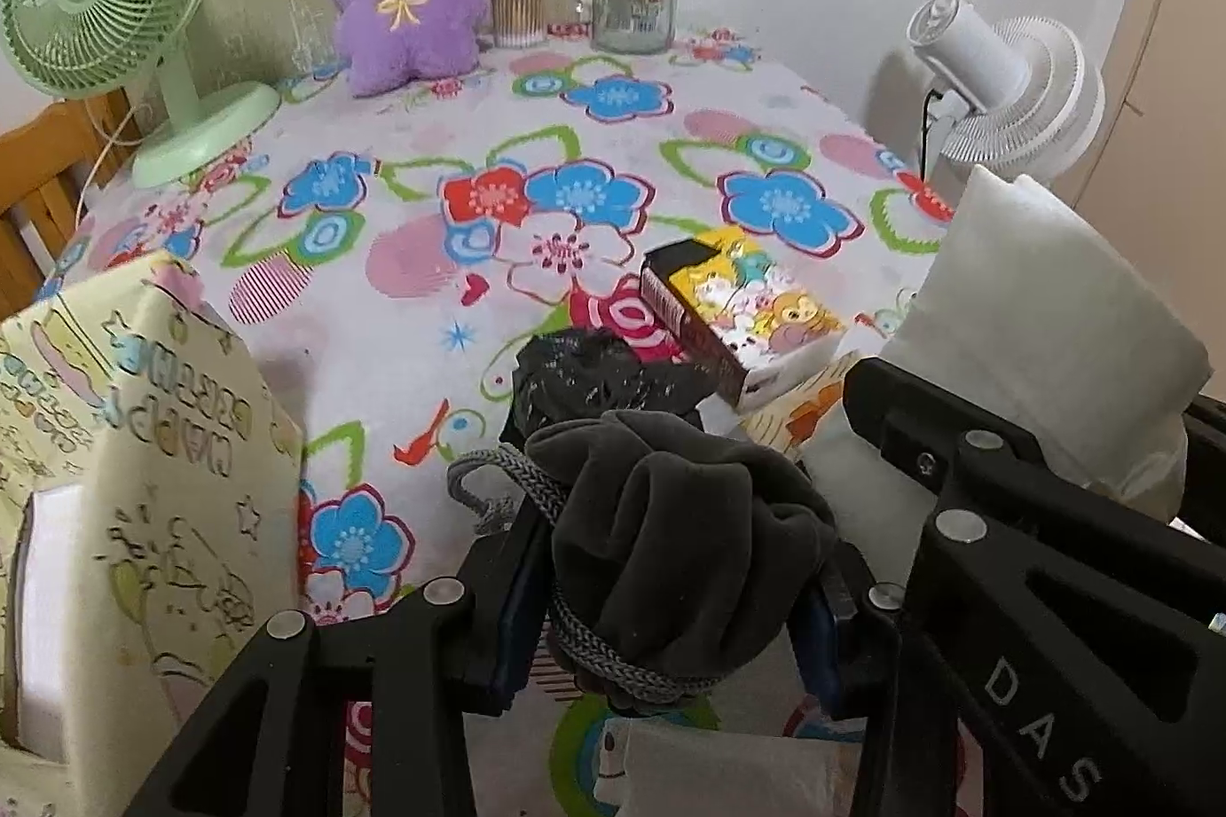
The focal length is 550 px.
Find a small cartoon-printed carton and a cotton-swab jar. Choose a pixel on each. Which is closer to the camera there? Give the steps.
Small cartoon-printed carton: at (744, 306), depth ≈ 20.3 cm
Cotton-swab jar: at (522, 4), depth ≈ 43.1 cm
Comparison: 20.3 < 43.1
Closer to the camera: small cartoon-printed carton
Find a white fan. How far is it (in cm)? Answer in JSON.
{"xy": [1010, 93], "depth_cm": 53.9}
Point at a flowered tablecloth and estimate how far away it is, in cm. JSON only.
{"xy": [567, 146], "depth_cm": 32.4}
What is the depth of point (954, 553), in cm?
5.7
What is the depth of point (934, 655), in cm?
5.6
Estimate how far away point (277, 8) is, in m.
0.383
